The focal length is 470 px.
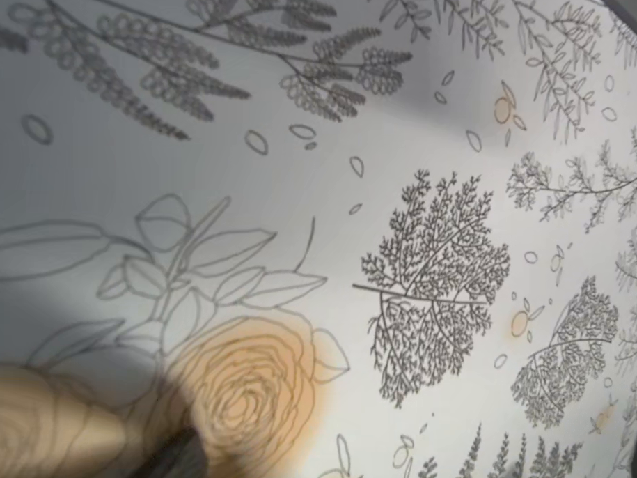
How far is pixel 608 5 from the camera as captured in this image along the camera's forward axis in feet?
0.489

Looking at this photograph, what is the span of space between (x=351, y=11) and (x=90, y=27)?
0.162 feet

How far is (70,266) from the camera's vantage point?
8.8cm

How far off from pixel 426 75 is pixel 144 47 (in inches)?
2.52

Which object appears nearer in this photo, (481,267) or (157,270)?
(157,270)

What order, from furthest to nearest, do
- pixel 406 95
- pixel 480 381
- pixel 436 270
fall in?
pixel 480 381 → pixel 436 270 → pixel 406 95

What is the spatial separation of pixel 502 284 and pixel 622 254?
0.275 feet

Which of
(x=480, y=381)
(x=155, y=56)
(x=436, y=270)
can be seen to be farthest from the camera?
(x=480, y=381)

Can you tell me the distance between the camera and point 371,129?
0.110m

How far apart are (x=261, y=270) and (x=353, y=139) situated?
0.034 metres

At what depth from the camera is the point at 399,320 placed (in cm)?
12.9

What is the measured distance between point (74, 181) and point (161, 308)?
0.086ft

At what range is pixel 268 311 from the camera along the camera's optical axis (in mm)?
109

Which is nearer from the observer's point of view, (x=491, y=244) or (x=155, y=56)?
(x=155, y=56)

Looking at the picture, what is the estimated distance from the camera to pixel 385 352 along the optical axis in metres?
0.129

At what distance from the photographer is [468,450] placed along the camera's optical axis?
0.160 metres

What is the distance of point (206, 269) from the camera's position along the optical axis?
3.92 inches

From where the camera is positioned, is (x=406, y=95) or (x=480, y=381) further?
(x=480, y=381)

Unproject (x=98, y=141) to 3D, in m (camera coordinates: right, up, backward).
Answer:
(-0.035, 0.016, -0.085)

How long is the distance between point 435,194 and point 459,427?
0.076 metres

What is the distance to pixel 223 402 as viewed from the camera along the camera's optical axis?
0.109m

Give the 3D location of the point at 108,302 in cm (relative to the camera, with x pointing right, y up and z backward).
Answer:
(-3.5, -1.0, -9.3)

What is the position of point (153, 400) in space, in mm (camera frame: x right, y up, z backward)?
(-30, -28, -101)
